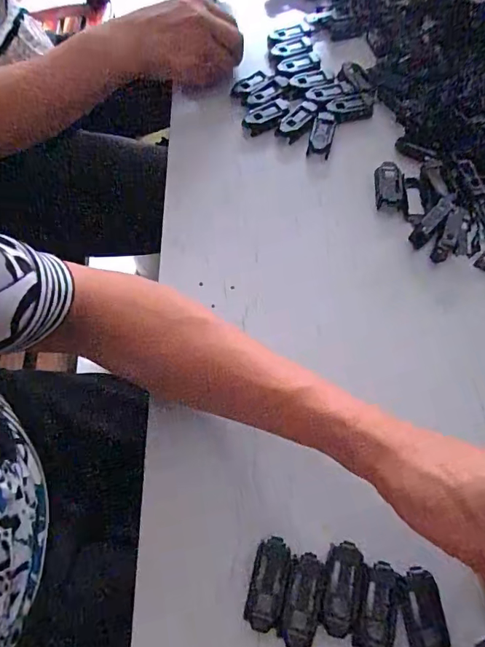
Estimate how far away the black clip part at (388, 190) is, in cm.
39.4
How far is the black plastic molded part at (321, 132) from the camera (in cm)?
42.2
